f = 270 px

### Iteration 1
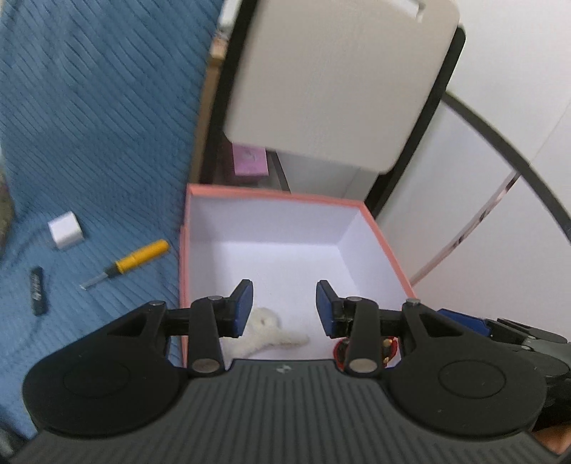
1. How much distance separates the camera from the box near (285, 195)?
~41.3 centimeters
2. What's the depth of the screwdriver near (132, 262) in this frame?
~35.7 centimeters
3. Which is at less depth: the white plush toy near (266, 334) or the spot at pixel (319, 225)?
the white plush toy near (266, 334)

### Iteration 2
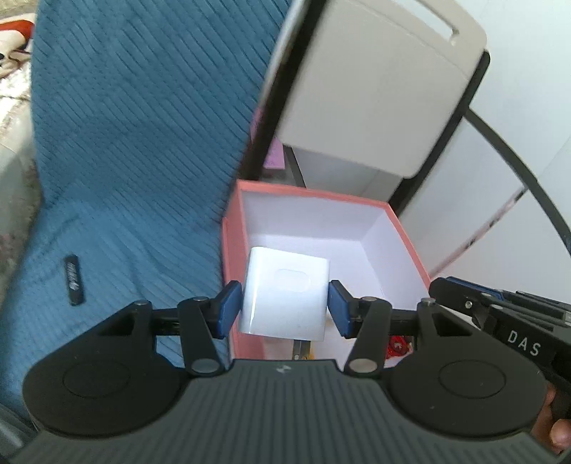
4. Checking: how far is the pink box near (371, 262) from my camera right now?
~53.1 centimeters
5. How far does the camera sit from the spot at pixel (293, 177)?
~124.9 centimeters
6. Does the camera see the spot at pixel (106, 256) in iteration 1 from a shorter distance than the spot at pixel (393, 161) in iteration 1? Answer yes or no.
yes
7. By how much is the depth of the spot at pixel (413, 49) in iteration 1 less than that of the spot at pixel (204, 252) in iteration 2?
14.6 centimeters
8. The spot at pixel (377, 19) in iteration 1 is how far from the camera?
~25.0 centimeters
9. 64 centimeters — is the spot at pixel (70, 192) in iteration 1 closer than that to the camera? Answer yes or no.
yes
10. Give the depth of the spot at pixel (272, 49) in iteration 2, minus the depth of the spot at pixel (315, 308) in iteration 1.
-15.5 centimeters
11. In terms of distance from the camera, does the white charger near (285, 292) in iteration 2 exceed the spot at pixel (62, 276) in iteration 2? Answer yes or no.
no
